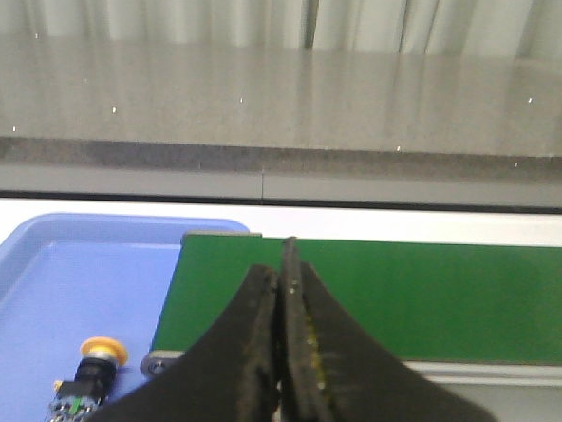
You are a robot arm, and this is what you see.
Which of the spot at pixel (117, 28) and the spot at pixel (292, 178) is the camera farther from? -> the spot at pixel (117, 28)
When you look at this photo, can you tell me which of the two, the spot at pixel (291, 358) or the spot at pixel (280, 187), is positioned farther away from the camera that took it? -> the spot at pixel (280, 187)
How far is the spot at pixel (462, 181) from me, looking through this camera? -> 62.8 cm
How far is the spot at pixel (529, 355) from where the picture was taken? -> 35.0 cm
how far apart the spot at pixel (462, 181) and the spot at pixel (291, 358) -> 60.1 cm
What's the depth of the spot at pixel (526, 265) in this frame? -> 44.1 cm
Estimate the real-world distance between the spot at pixel (280, 187) and the spot at pixel (526, 265). -> 31.5 cm
